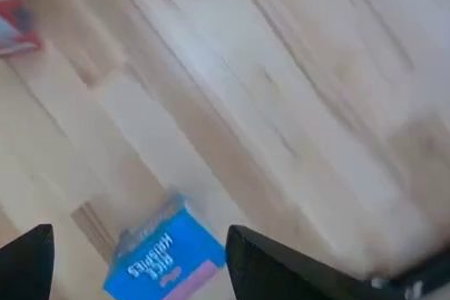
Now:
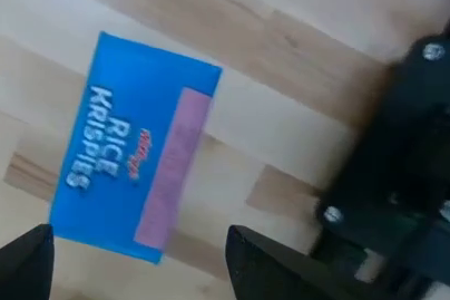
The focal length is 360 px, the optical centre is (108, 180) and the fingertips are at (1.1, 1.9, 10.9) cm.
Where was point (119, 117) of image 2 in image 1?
[170, 255]
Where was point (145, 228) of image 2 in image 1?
out of view
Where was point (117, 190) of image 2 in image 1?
[154, 288]
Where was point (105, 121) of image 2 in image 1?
[162, 252]
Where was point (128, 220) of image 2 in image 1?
out of view
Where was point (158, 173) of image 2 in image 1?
[174, 290]
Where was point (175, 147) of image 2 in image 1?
[188, 283]
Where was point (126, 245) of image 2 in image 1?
out of view
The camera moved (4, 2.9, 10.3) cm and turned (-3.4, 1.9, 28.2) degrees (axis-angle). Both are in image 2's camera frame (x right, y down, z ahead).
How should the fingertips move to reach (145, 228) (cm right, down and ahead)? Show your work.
In image 1: out of view, so can't triangulate
Estimated depth ≈ 12.5 cm
Right of the camera = (x - centre x) · depth / focal length = (145 - 108) · 12.5 / 360 = 1.3 cm
Down from the camera = (y - centre y) · depth / focal length = (228 - 180) · 12.5 / 360 = 1.7 cm
Offset = (right, down, depth) - fingertips = (1.3, 1.7, 12.5) - (1.1, 1.9, 10.9) = (0.2, -0.2, 1.6) cm
Between the fingers? no
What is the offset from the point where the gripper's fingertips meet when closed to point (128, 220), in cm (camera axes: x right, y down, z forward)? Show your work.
In image 1: out of view, so can't triangulate
Estimated depth ≈ 12.4 cm
Right of the camera = (x - centre x) · depth / focal length = (128 - 108) · 12.4 / 360 = 0.7 cm
Down from the camera = (y - centre y) · depth / focal length = (220 - 180) · 12.4 / 360 = 1.4 cm
Offset = (right, down, depth) - fingertips = (0.7, 1.4, 12.4) - (1.1, 1.9, 10.9) = (-0.4, -0.5, 1.5) cm
Between the fingers? no
